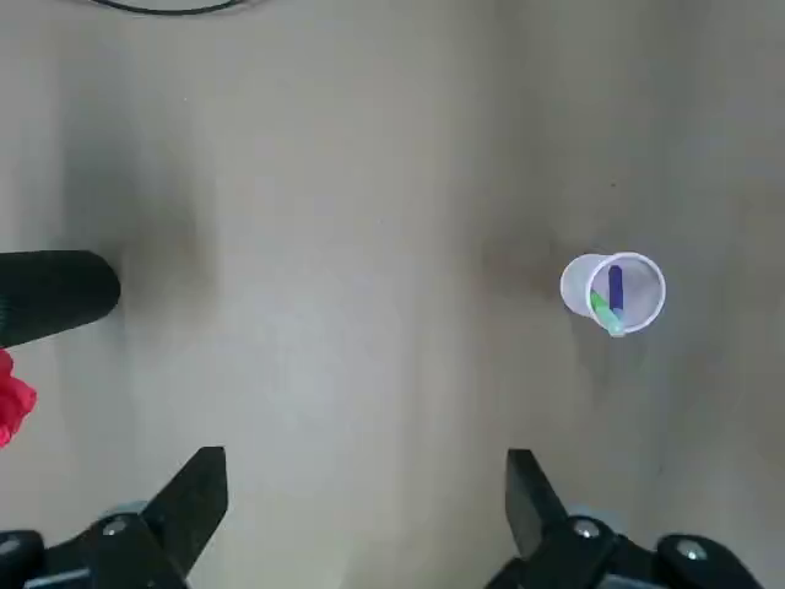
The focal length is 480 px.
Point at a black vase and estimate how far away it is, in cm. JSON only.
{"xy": [53, 291], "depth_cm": 48.7}
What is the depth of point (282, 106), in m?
0.593
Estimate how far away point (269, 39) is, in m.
0.582
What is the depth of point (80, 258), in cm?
56.5
